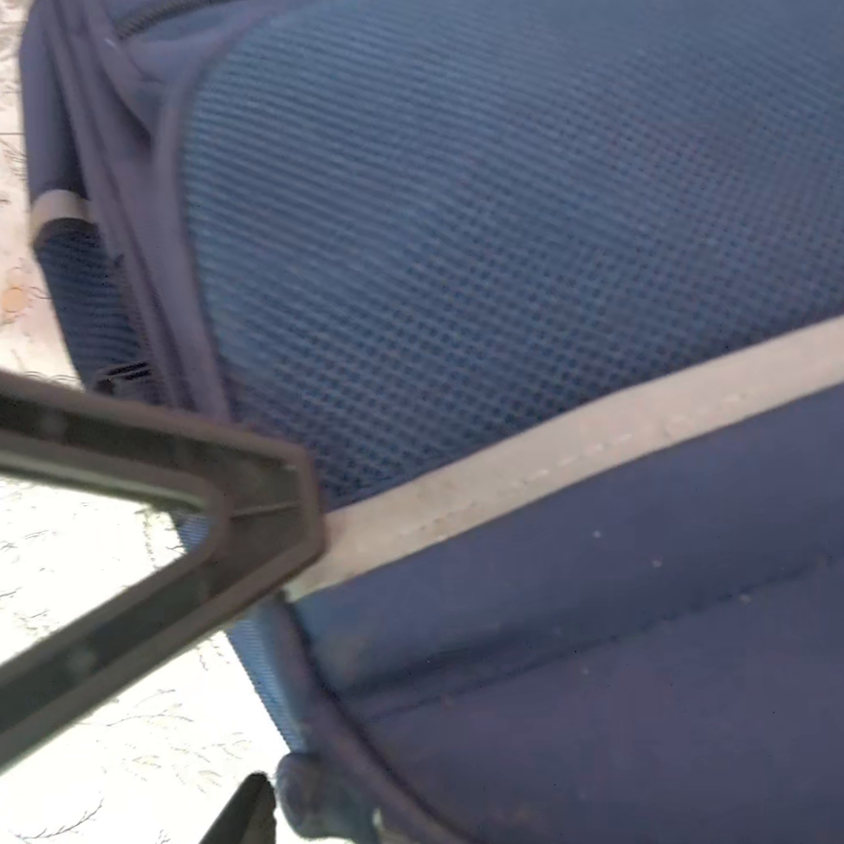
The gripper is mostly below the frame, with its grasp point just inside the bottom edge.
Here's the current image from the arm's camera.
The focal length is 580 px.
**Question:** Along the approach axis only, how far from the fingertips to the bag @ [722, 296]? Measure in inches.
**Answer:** Measured along the approach axis, the fingertips are short of the bag @ [722, 296] by 0.8 in.

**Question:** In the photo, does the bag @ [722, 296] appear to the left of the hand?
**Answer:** Nope.

